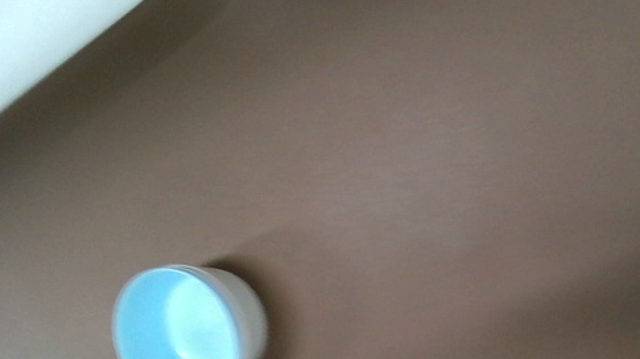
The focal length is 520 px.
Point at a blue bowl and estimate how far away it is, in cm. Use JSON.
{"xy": [181, 340], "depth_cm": 47.8}
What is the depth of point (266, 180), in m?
0.431
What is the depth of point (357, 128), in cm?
39.7
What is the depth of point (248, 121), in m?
0.429
